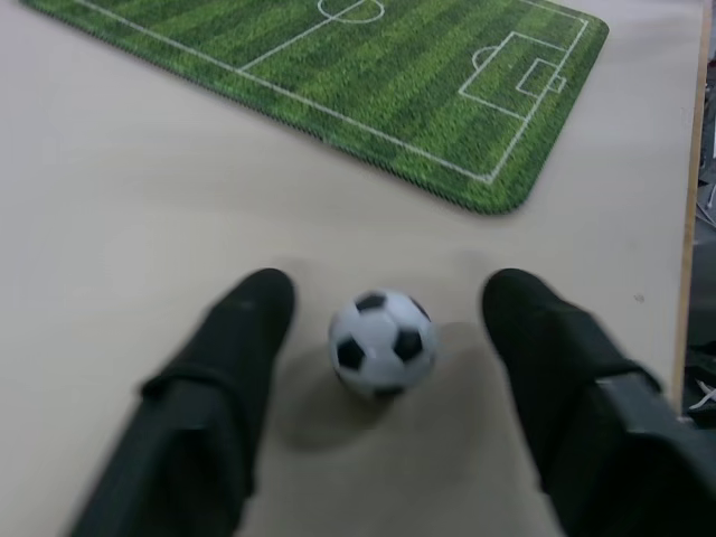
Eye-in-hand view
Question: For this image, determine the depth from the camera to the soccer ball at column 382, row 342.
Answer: The soccer ball at column 382, row 342 sits about 0.093 meters away.

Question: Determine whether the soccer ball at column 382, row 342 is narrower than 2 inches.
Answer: Yes

